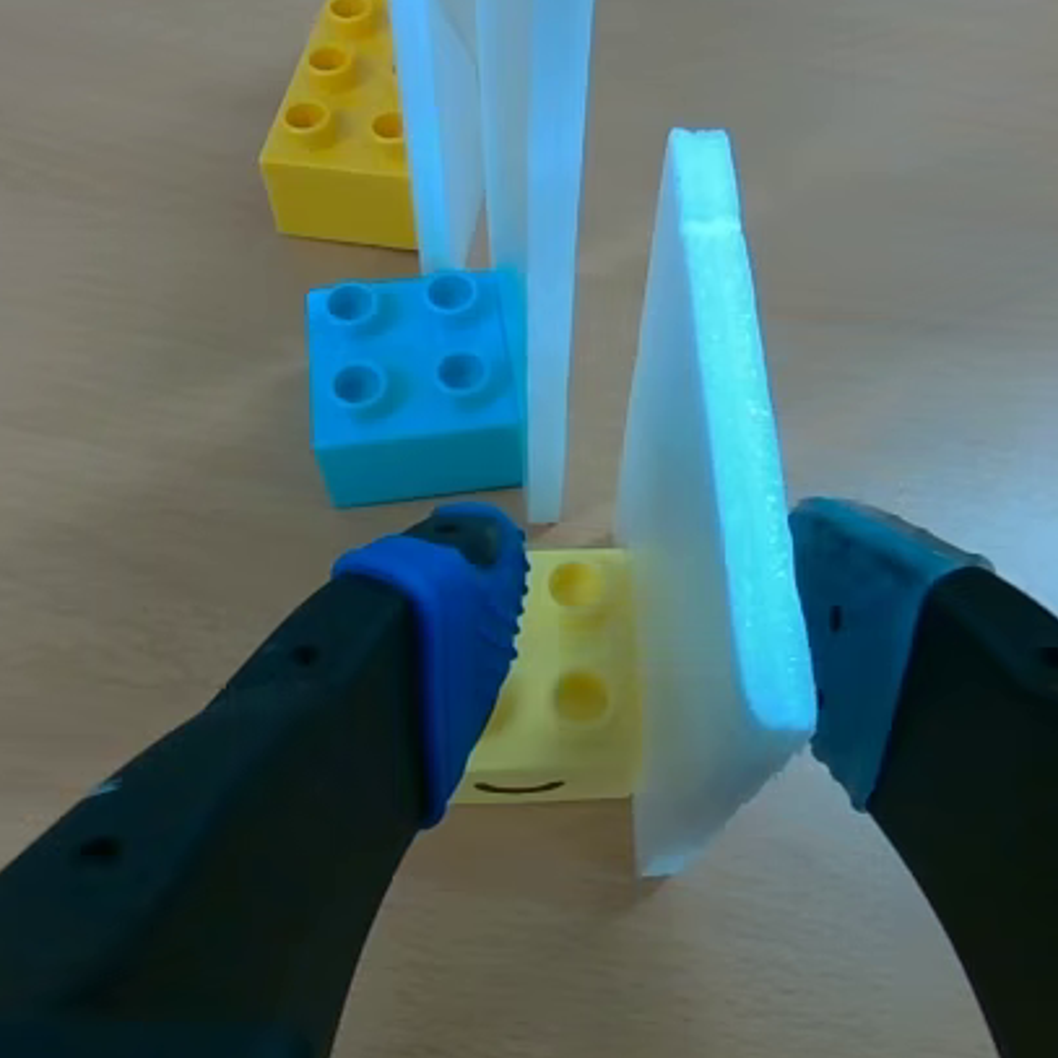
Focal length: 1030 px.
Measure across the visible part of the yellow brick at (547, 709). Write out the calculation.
Actual size ≈ 3.8 cm
Opposite edges: (547, 552), (547, 799)
Size in the image = 799 - 552 = 247 px
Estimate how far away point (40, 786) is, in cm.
14.5
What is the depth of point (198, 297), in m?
0.189
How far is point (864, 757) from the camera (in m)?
0.123
